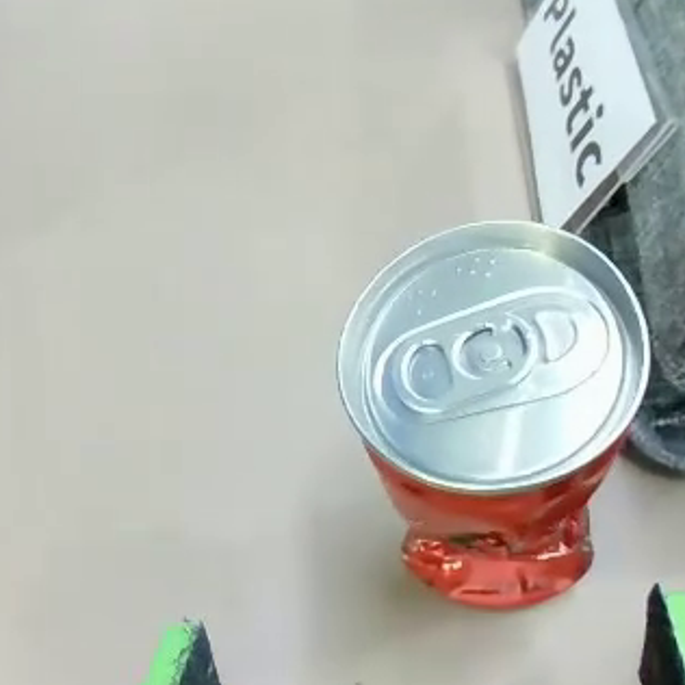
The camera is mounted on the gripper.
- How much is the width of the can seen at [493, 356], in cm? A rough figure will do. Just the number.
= 5
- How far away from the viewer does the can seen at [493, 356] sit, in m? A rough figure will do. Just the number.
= 0.13
